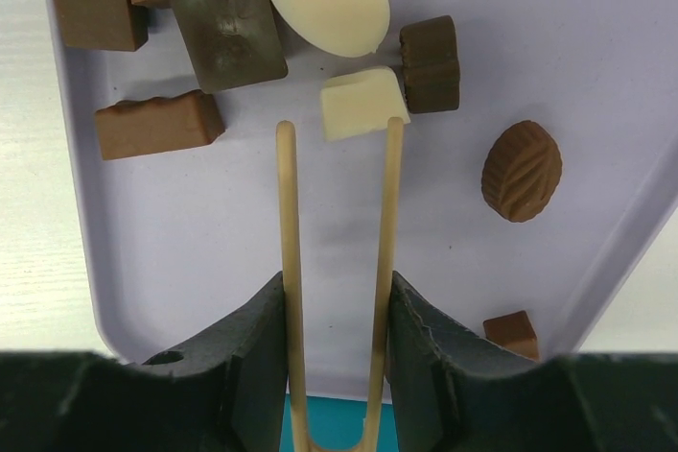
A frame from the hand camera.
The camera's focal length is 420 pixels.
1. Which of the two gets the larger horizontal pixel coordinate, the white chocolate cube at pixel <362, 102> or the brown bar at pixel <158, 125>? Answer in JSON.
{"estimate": "the white chocolate cube"}
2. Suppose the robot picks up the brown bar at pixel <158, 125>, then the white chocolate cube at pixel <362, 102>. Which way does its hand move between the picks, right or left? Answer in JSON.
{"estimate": "right"}
